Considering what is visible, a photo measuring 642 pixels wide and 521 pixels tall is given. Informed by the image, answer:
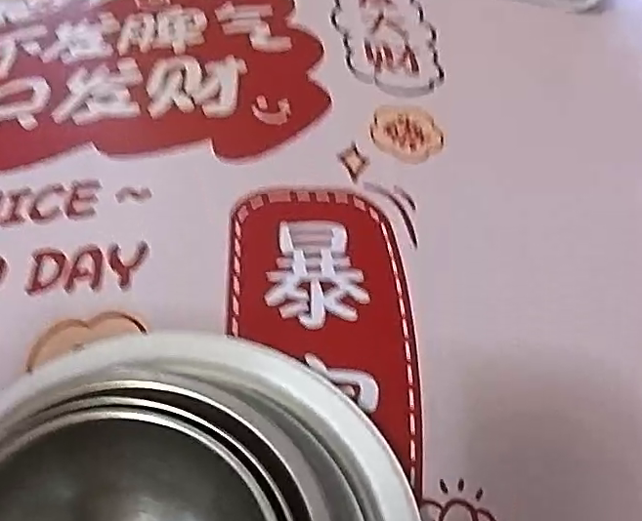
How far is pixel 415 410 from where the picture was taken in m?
0.28

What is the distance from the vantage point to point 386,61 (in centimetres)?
46.9

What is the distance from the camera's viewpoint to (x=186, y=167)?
1.245ft

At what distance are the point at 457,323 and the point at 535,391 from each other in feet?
0.18

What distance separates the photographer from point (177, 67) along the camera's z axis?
454 millimetres

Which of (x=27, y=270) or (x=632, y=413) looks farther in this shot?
(x=27, y=270)

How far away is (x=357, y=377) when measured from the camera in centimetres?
29.2

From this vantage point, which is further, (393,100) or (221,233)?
(393,100)

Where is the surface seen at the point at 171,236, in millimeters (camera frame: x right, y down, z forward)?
(-85, -16, 342)

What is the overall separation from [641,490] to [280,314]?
0.21 meters

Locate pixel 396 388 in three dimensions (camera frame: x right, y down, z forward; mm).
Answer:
(38, 62, 289)

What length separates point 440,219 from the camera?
14.27 inches

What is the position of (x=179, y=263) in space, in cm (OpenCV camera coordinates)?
(-7.8, 0.1, 32.9)

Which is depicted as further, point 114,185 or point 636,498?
point 114,185

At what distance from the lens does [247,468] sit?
17.6 cm

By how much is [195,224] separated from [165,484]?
7.79 inches

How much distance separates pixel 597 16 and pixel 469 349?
50.0 cm

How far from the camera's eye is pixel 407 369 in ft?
0.97

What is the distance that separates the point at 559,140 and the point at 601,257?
110 mm

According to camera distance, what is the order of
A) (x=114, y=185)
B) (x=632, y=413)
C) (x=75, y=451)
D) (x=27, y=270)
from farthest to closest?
(x=114, y=185) > (x=27, y=270) > (x=632, y=413) > (x=75, y=451)

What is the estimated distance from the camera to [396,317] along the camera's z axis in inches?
12.43

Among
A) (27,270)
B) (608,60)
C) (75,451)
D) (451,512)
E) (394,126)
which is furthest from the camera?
(608,60)

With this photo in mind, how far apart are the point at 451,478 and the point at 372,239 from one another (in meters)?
0.14
